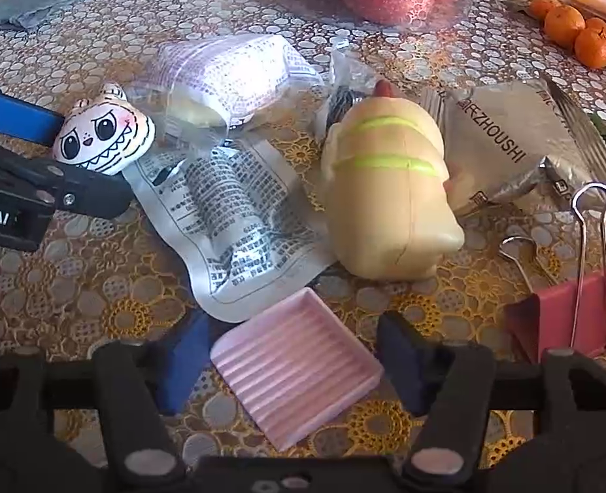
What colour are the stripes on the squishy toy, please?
Lime green
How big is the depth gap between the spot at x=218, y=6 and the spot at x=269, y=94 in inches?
5.6 in
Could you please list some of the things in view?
Squishy toy, ridged tray, packets, binder clip, oranges
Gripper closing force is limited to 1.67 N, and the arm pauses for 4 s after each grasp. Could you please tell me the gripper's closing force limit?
1.67 N
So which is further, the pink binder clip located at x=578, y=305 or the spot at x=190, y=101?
the spot at x=190, y=101
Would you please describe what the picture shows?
A gripper reaches over a flower-patterned tablecloth holding a pink ridged tray, a pale yellow squishy toy, printed packets, a binder clip and some orange fruit.
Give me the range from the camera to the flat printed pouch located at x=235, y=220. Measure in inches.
7.3 in
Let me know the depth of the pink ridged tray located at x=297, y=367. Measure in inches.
5.9 in
